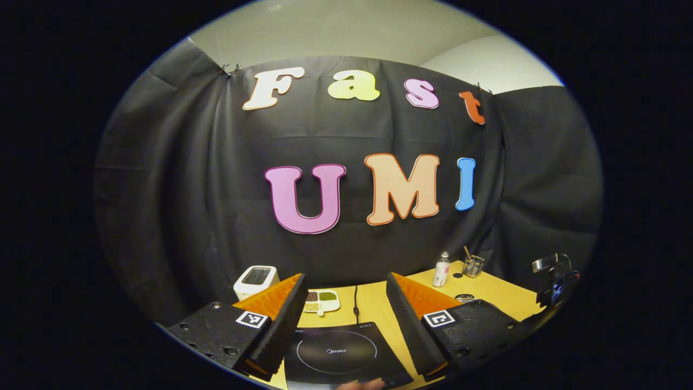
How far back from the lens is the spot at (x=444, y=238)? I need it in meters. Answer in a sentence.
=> It's about 0.728 meters away.
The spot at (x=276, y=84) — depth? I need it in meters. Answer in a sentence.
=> The depth is 0.569 meters.
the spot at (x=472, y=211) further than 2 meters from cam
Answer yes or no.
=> No
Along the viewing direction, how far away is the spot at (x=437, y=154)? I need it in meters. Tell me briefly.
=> Depth: 0.654 meters.
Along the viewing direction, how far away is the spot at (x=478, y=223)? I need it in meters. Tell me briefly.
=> About 0.748 meters.
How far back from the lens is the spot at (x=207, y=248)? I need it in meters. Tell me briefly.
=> 0.509 meters from the camera.
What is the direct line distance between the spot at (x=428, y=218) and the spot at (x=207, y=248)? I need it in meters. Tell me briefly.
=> Somewhere around 0.949 meters.
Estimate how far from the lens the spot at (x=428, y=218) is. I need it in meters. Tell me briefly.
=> Approximately 0.688 meters.
